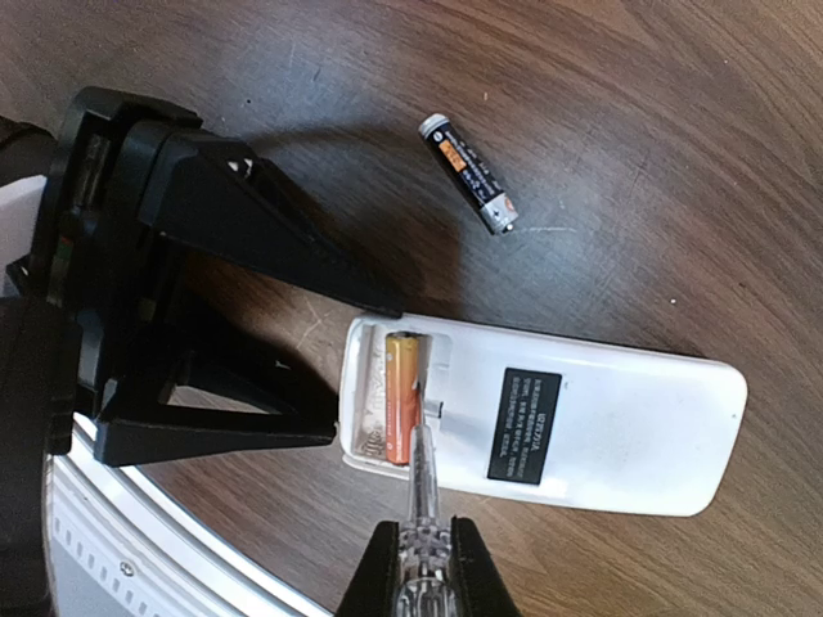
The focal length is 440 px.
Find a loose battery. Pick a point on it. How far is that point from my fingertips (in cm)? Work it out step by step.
Where the fingertips would meet: at (424, 539), depth ≈ 9.2 cm
Loose battery: at (470, 171), depth ≈ 12.7 cm
Ahead = object depth − fingertip depth = 12.7 − 9.2 = 3.5 cm
Right of the fingertips ≈ 1.4 cm
Down from the fingertips ≈ -9.5 cm
Straight-line distance = √(ahead² + right² + down²) = √(3.5² + 1.4² + (-9.5)²) = 10.2 cm
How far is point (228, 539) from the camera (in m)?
0.170
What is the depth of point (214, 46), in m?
0.142
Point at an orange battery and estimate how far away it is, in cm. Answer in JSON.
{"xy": [403, 399], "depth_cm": 13.2}
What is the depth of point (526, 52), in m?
0.128
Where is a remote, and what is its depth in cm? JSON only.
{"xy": [617, 411], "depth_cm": 12.1}
